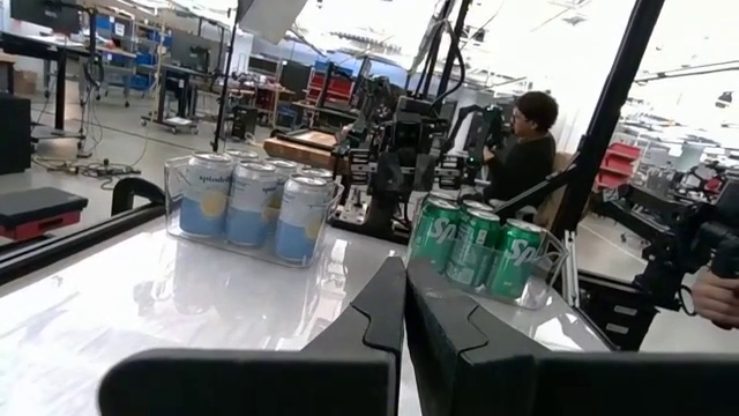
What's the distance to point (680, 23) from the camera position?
373.2 cm from the camera.
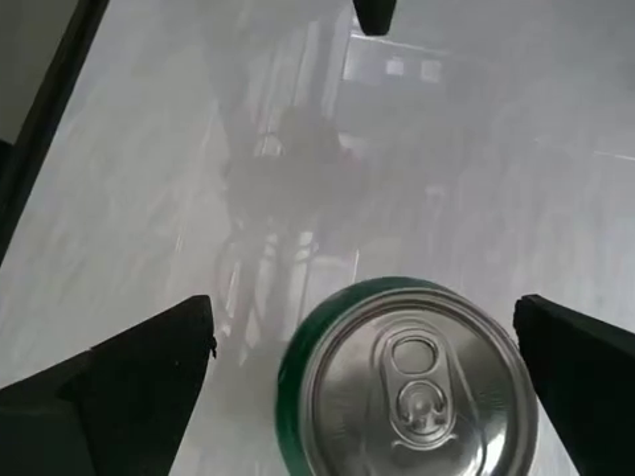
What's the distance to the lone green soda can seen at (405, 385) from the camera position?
10.7 cm from the camera.
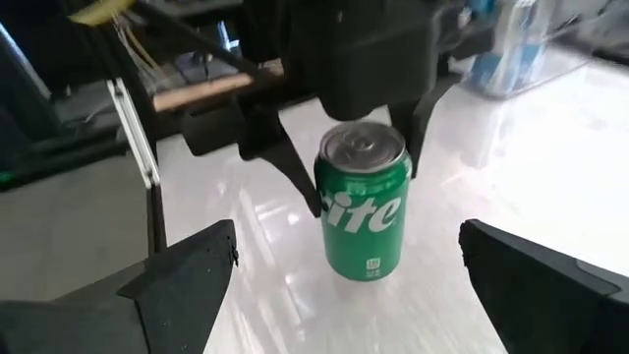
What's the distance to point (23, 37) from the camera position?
247.9 cm from the camera.
